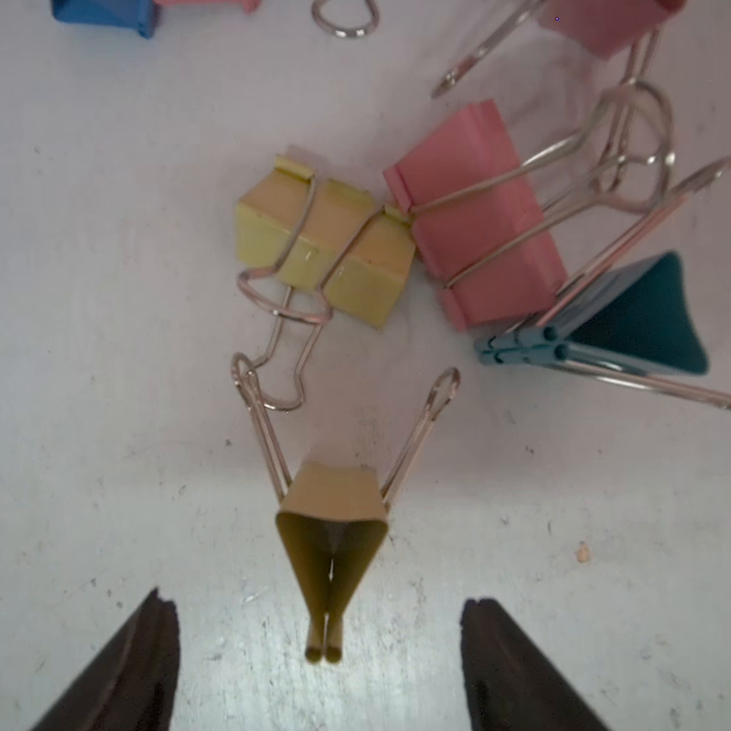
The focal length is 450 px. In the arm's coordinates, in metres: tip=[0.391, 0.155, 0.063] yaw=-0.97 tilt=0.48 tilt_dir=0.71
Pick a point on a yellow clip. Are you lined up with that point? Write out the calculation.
Yellow clip: at (331, 548)
Spot straight below the gripper: (335, 605)
Error right in the picture ≈ -0.001 m
Error up in the picture ≈ 0.013 m
Picture right, in the arm's axes = (cos(yaw), sin(yaw)) = (cos(-0.97), sin(-0.97)) = (0.565, -0.825)
Picture up, in the arm's axes = (-sin(yaw), cos(yaw)) = (0.825, 0.565)
Move = error right × picture right + error up × picture up = -0.001 × (0.565, -0.825) + 0.013 × (0.825, 0.565) = (0.010, 0.008) m
New position = tip + move = (0.391, 0.155) + (0.010, 0.008) = (0.401, 0.163) m
Length of the move = √(0.010² + 0.008²) = 0.013 m
Lined up (within 0.02 m)? 0.013 < 0.02, so yes
